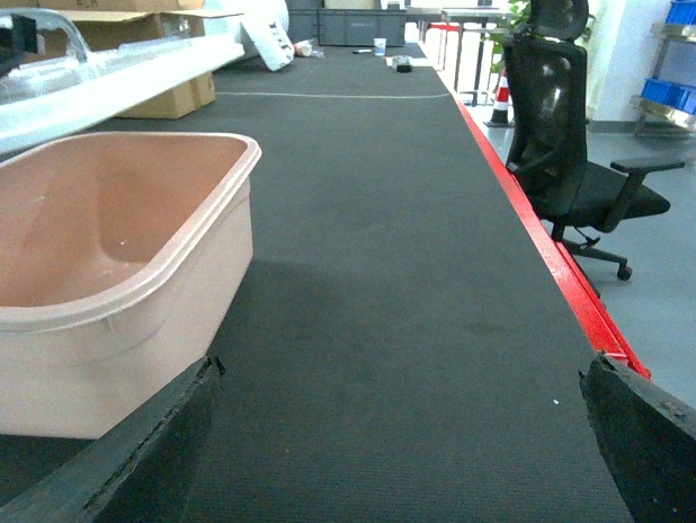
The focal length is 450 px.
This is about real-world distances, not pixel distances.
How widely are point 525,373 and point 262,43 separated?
187.3cm

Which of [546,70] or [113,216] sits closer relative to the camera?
[113,216]

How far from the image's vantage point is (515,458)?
1.063ft

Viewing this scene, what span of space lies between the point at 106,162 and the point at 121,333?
33.0 cm

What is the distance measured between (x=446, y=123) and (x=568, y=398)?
0.936 m

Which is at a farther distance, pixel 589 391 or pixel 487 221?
pixel 487 221

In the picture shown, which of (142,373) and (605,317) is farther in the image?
(605,317)

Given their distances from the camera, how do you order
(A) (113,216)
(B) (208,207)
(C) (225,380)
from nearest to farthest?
(B) (208,207)
(C) (225,380)
(A) (113,216)

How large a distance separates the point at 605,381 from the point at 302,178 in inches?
30.45

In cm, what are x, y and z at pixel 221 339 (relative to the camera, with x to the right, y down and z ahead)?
(-12.2, 7.6, 43.5)

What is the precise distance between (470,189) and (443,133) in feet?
1.161

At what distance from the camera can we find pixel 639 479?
0.080 metres

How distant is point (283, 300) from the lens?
49.1cm

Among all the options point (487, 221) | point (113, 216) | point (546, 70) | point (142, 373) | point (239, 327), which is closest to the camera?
point (142, 373)

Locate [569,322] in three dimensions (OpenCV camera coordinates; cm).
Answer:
(22.7, 6.3, 45.4)

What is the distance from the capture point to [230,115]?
1.252m

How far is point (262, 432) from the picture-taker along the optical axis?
1.140 ft

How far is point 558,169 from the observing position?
1.653 meters

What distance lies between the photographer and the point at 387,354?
0.418 metres

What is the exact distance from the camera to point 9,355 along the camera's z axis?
0.860ft

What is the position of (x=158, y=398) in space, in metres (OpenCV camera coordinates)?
(-0.036, 0.026, 0.086)

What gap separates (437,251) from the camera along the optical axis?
59.2 cm

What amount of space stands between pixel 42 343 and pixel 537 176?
1.795 meters
